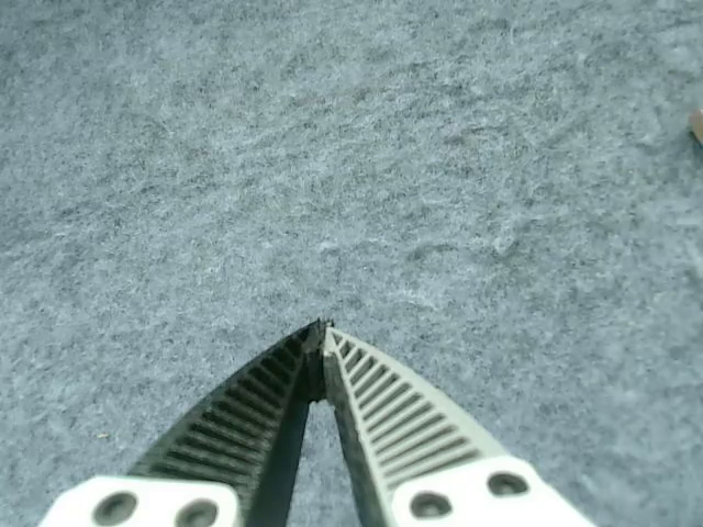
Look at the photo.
- in the picture how much farther away pixel [298, 100] is than pixel [660, 502]
a. 0.071 m b. 0.041 m
- b. 0.041 m
- Camera distance of pixel [265, 288]?
a. 0.082 m b. 0.041 m c. 0.165 m
- c. 0.165 m
- Please tell me the depth of pixel [367, 120] as seen from the camera.
a. 0.116 m b. 0.081 m c. 0.168 m d. 0.056 m
- c. 0.168 m
- More than 0.3 m between the camera and pixel [226, 301]?
a. Yes b. No
- b. No
- Based on this photo, what's the distance between pixel [402, 157] and pixel [524, 99]?
a. 0.024 m b. 0.074 m c. 0.042 m d. 0.131 m
- c. 0.042 m
